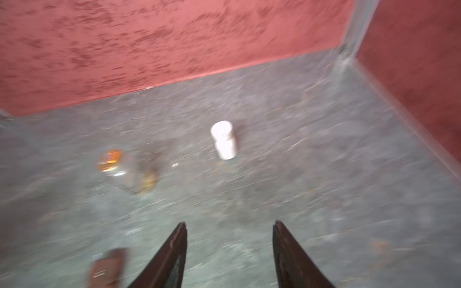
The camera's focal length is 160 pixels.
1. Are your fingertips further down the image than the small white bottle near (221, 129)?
Yes
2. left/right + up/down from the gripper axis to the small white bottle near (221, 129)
Left: 0.7 centimetres / down: 2.1 centimetres
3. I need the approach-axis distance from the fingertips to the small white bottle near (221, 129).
Roughly 19.0 centimetres
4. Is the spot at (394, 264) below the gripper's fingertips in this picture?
Yes
